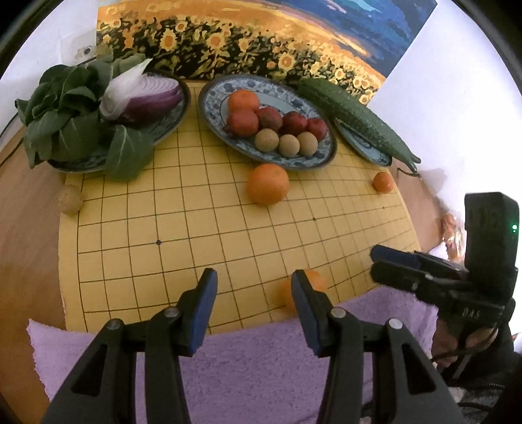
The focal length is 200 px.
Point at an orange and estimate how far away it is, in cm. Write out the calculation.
Location: (269, 183)
Opposite edges: (246, 184), (289, 184)
Apparent size = 289 - 246 = 43 px
Physical size ≈ 3.5 cm
Distance from the camera = focal length * physical size / apparent size = 200 * 3.5 / 43 = 16.3 cm
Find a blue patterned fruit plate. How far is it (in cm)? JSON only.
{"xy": [212, 103], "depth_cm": 19.4}
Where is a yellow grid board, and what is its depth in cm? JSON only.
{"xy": [189, 201], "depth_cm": 15.5}
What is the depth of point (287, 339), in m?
0.133
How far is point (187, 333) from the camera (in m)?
0.065
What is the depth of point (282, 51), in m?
0.208
